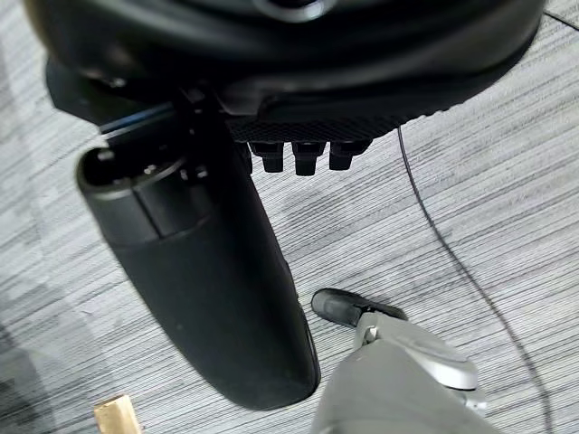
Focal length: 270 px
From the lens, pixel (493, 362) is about 21in away.
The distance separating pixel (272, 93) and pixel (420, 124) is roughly 25in.
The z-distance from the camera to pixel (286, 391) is 4in.
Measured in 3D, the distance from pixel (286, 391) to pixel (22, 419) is 46in.
